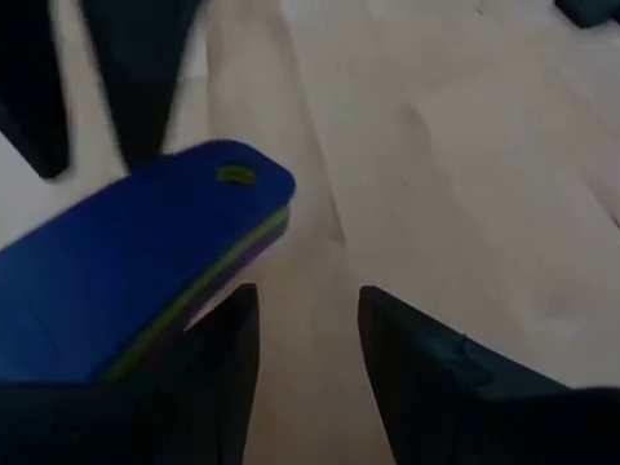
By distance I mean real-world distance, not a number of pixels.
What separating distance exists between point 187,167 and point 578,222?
0.132 metres

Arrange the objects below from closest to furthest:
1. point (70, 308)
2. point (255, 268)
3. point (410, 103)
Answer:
point (70, 308) < point (255, 268) < point (410, 103)

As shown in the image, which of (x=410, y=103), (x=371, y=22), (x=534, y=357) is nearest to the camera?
(x=534, y=357)

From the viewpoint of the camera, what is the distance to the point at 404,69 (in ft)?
0.641

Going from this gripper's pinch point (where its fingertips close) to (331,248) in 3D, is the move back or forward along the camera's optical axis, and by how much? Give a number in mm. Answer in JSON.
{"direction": "forward", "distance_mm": 41}

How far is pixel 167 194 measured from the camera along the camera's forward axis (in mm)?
87

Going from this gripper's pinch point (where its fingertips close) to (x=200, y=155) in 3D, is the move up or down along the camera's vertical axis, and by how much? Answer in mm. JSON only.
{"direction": "up", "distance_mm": 38}

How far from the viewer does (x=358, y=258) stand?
14.8 cm

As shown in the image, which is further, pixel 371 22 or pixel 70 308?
pixel 371 22

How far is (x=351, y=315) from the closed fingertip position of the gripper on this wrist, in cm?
3.1

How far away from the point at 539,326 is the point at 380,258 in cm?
5.2

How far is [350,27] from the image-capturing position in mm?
214

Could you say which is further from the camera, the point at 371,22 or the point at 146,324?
the point at 371,22

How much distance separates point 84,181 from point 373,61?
5.63 inches

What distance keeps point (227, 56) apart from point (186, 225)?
6.14 inches

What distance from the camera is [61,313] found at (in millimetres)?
68

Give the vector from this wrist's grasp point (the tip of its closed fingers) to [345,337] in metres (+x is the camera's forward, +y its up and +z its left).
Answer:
(0.024, -0.013, -0.009)

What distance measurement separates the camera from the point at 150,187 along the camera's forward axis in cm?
8.8

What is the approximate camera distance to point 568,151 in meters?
0.165

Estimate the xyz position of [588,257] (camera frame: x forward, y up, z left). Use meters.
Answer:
(0.143, -0.008, -0.091)

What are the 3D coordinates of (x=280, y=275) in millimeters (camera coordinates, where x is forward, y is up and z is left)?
(146, -15, 10)

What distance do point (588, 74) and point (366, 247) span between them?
0.413 ft

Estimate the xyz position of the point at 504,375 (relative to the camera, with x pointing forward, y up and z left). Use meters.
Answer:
(0.065, -0.021, -0.029)

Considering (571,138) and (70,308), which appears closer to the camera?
(70,308)

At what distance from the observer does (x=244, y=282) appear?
0.146 meters

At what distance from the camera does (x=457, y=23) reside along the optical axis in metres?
0.209
